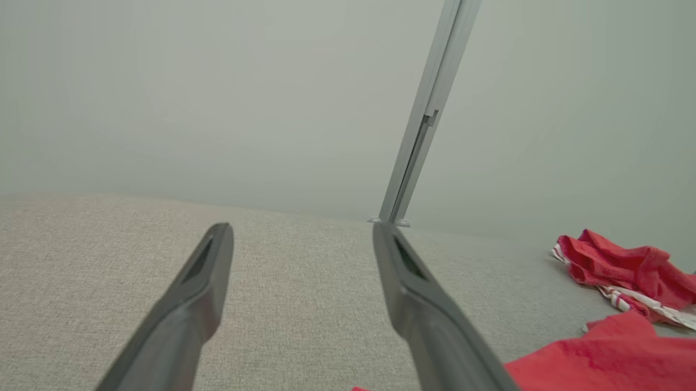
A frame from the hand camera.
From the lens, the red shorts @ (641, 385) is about 0.231 m away.
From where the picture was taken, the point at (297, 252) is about 0.373 m away.
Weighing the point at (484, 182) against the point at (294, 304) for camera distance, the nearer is the point at (294, 304).
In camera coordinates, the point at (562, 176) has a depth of 0.851 m.
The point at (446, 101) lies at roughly 0.723 m from the camera.
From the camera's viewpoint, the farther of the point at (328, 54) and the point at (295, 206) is the point at (295, 206).
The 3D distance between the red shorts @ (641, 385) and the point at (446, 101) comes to 0.579 m.
